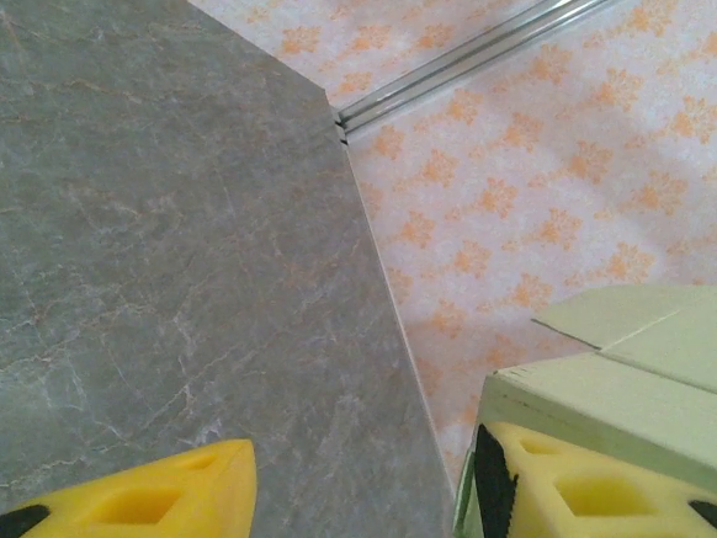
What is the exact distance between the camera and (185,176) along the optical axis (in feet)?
1.195

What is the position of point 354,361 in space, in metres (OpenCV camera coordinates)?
(-0.004, 0.094, 0.496)

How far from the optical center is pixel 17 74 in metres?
0.270

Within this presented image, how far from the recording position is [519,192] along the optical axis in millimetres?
659

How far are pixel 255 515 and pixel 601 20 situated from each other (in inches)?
26.72

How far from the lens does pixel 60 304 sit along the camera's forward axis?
9.78 inches

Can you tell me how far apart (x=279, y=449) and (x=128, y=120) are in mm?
258

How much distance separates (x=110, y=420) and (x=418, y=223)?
0.542 m

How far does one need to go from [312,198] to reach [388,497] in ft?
1.037

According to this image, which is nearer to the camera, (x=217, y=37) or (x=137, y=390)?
(x=137, y=390)

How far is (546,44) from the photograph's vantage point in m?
0.642

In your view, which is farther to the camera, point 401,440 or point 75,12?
point 401,440

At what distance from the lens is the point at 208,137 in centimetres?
40.6

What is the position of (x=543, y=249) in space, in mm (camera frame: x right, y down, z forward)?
(247, -26, 644)

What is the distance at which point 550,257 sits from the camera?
0.640 meters

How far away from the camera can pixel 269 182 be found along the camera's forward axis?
0.465m
